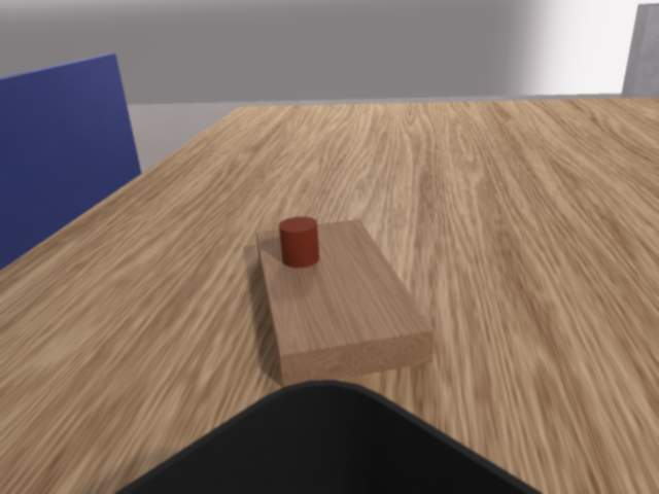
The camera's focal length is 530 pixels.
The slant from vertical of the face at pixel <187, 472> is 0°.
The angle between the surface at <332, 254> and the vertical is 90°.
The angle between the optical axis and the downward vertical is 64°.
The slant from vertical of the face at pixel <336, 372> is 0°.
